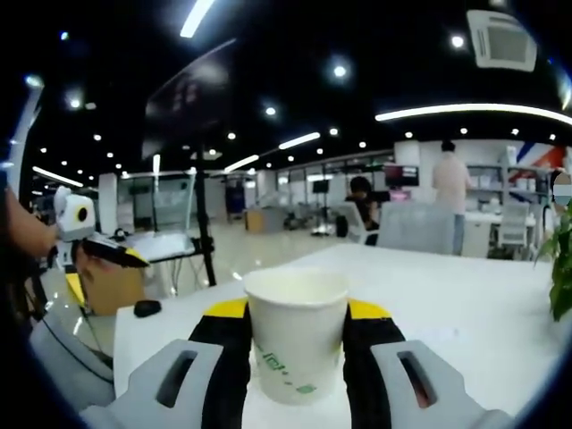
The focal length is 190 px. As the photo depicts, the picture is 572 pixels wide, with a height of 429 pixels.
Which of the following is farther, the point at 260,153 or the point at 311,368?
the point at 260,153

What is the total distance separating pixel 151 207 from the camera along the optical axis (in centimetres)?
496.3

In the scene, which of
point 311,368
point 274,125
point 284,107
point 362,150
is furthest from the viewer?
point 362,150

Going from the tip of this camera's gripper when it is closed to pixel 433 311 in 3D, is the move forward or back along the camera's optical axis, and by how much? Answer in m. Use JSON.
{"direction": "forward", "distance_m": 0.223}

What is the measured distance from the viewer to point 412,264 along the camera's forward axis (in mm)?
698

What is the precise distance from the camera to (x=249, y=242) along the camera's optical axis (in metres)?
4.588

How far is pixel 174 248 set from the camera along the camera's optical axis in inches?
21.04

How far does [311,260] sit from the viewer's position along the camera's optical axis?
0.871 meters

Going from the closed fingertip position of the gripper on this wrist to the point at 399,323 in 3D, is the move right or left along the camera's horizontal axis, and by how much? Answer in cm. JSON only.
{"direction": "right", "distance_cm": 23.4}

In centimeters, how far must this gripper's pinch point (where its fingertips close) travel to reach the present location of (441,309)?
47.2

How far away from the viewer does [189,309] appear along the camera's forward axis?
435 mm

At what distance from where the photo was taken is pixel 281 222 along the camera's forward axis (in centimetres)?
579.8

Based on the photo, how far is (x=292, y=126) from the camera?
159.99 inches

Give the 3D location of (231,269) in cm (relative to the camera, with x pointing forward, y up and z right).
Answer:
(290.8, -85.7, -105.5)

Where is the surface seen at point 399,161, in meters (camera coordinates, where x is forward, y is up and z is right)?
(4.412, 1.506, 2.788)

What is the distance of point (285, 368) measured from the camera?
0.264 ft

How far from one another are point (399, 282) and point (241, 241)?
4.496 m

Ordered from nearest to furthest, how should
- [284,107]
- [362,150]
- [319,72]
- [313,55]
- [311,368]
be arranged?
[311,368], [313,55], [319,72], [284,107], [362,150]

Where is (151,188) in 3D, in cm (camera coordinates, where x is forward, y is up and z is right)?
(488.7, 96.1, -474.5)

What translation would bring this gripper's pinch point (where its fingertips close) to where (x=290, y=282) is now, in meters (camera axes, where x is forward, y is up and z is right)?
(-0.033, 0.021, -0.014)

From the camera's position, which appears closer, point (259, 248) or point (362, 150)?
point (259, 248)

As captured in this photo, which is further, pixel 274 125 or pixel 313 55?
pixel 274 125

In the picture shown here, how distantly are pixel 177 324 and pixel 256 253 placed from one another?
3.490m

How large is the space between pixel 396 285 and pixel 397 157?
494.6 centimetres

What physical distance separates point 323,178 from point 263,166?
1.922 metres

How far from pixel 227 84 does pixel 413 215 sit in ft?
3.380

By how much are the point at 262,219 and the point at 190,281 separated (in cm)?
326.1
